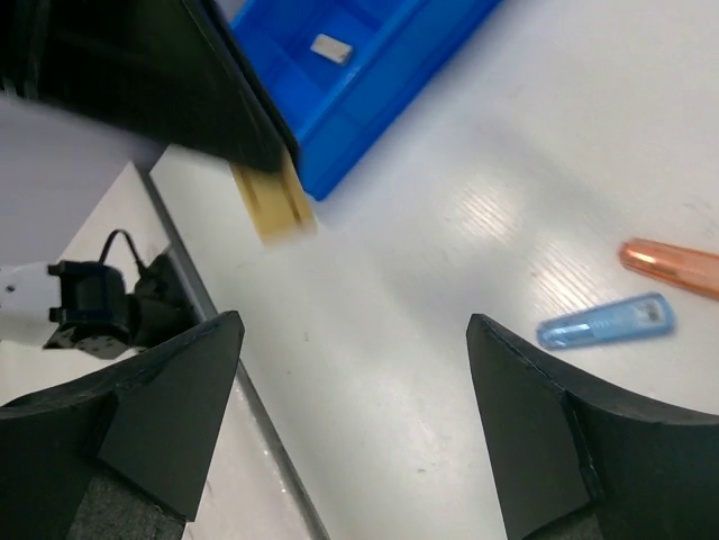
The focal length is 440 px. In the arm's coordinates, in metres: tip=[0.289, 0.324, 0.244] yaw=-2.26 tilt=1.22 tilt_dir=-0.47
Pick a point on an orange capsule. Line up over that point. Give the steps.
Orange capsule: pixel (690, 269)
Where the gripper would land: (513, 365)
Error right in the image ≈ 0.120 m
Error up in the image ≈ 0.055 m
Image right, in the arm's axes = (cos(yaw), sin(yaw)) = (cos(-2.26), sin(-2.26)) = (-0.636, -0.772)
Image up, in the arm's axes = (-sin(yaw), cos(yaw)) = (0.772, -0.636)
Move = error right × image right + error up × image up = 0.120 × (-0.636, -0.772) + 0.055 × (0.772, -0.636) = (-0.034, -0.128) m
Goal = tip + move = (0.289, 0.324) + (-0.034, -0.128) = (0.255, 0.196) m
Distance to move = √((-0.034)² + (-0.128)²) = 0.132 m
Lined up before moving (within 0.02 m)? 0.132 ≥ 0.02, so no
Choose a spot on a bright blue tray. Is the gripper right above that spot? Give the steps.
Bright blue tray: pixel (338, 107)
Where the gripper would land: (513, 365)
Error right in the image ≈ -0.111 m
Error up in the image ≈ 0.218 m
Image right, in the arm's axes = (cos(yaw), sin(yaw)) = (cos(-2.26), sin(-2.26)) = (-0.636, -0.772)
Image up, in the arm's axes = (-sin(yaw), cos(yaw)) = (0.772, -0.636)
Move = error right × image right + error up × image up = -0.111 × (-0.636, -0.772) + 0.218 × (0.772, -0.636) = (0.239, -0.053) m
Goal = tip + move = (0.289, 0.324) + (0.239, -0.053) = (0.528, 0.271) m
Distance to move = √(0.239² + (-0.053)²) = 0.245 m
Lined up (within 0.02 m)? 0.245 ≥ 0.02, so no
